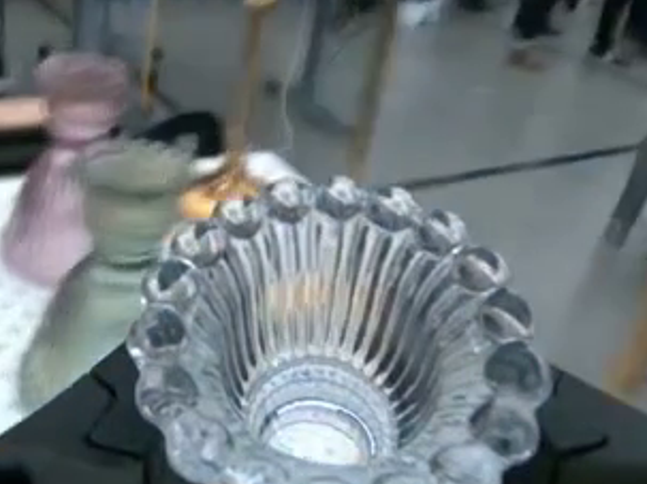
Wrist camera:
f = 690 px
camera to pixel 306,105 distance pls
[centimetres] A rough figure will do. Say it as you would aloud.

Three hundred twenty-four centimetres.

Camera distance of pixel 300,308 in centimetres? A rough figure will do. Say it as you would aloud.

Nine centimetres.

Does pixel 637,276 appear deeper in the image than pixel 233,227?

Yes.

Where along the depth axis is pixel 84,410, counting from the camera in centimetres? A rough figure will do. Say it as you would aloud.

Six centimetres.

Find out if pixel 477,212 is farther than 650 centimetres from the camera

No.

